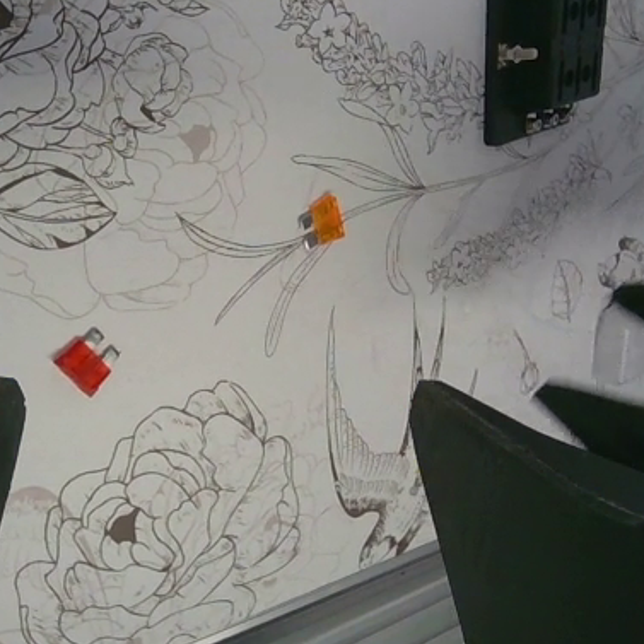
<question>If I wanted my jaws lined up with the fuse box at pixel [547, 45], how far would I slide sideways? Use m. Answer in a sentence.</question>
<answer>The horizontal offset in the image from the tool tip to the fuse box at pixel [547, 45] is 0.158 meters to the right.</answer>
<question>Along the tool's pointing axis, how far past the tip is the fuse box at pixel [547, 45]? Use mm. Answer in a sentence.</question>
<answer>Depth-wise, along the approach, the fuse box at pixel [547, 45] lies in front of the fingers by 213 millimeters.</answer>
